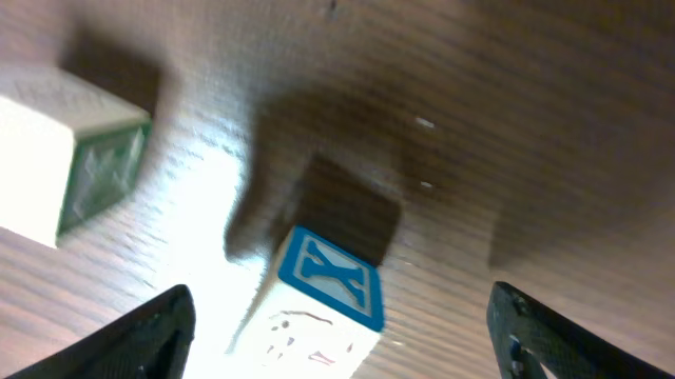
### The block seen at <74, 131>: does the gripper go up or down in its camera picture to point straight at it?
It's up.

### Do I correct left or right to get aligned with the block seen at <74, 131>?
Easy: left.

